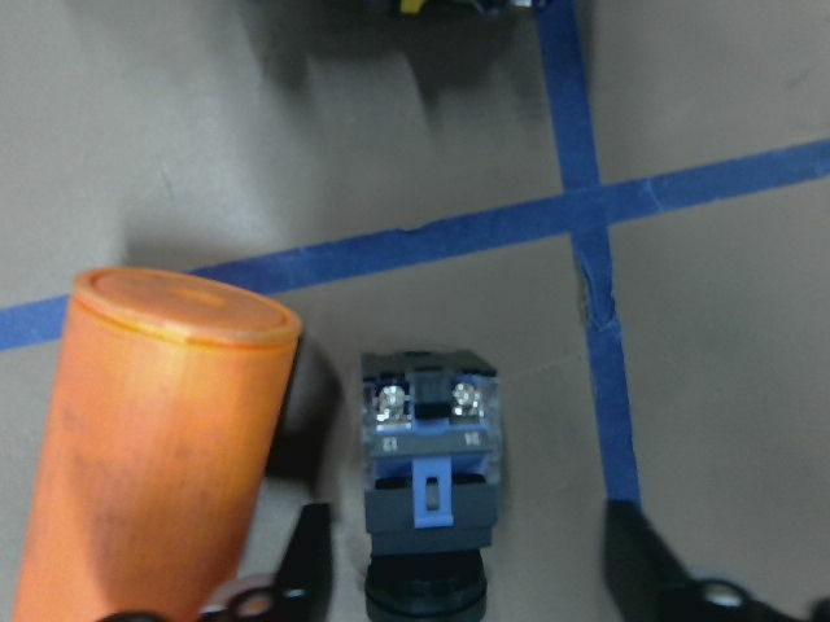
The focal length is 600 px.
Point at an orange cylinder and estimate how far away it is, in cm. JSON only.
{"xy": [174, 366], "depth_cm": 11.0}
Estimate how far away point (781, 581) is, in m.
0.19
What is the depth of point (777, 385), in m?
0.17
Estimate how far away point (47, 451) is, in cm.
12.1
